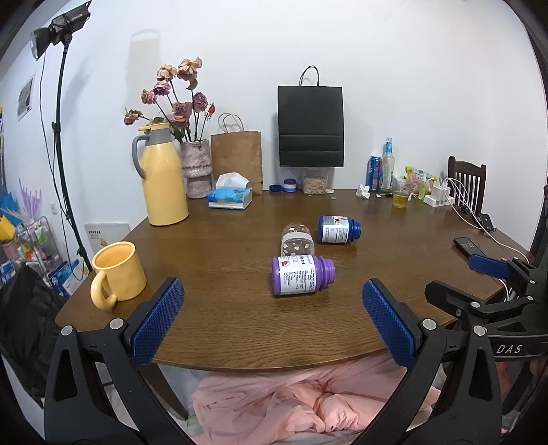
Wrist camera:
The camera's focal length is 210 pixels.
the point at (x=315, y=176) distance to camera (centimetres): 83.1
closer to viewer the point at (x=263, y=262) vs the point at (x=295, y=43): point at (x=263, y=262)
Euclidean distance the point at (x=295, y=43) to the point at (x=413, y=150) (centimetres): 78.0
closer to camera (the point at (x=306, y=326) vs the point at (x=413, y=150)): point at (x=306, y=326)
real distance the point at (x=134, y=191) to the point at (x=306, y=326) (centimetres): 103.8
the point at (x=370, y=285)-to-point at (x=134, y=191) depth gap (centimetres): 81.7
